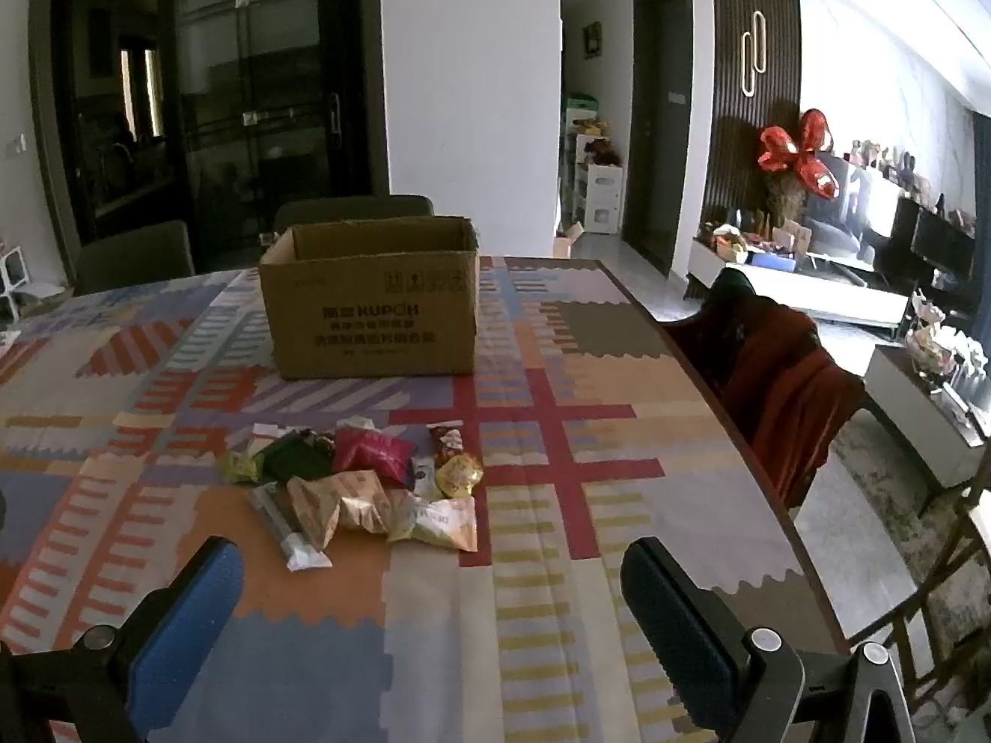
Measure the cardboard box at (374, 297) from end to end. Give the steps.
Physical size ~ 23.0 cm
Endpoints: (265, 301), (477, 294)
Apparent size = sqrt((477 - 265)**2 + (301 - 294)**2) = 212 px
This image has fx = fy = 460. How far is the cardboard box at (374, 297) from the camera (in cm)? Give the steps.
Depth = focal length * physical size / apparent size = 460 * 23.0 / 212 = 49.9 cm
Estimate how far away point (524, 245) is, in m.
1.65
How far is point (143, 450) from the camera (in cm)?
44.4
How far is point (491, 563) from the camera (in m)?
0.34
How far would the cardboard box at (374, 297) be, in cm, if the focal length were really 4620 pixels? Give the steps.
Depth = focal length * physical size / apparent size = 4620 * 23.0 / 212 = 501.2 cm
